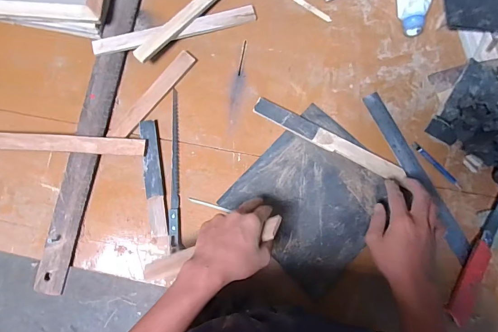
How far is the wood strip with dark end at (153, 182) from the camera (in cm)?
57.3
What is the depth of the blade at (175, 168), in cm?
57.8
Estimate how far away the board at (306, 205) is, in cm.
55.2
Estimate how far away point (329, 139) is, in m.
0.551
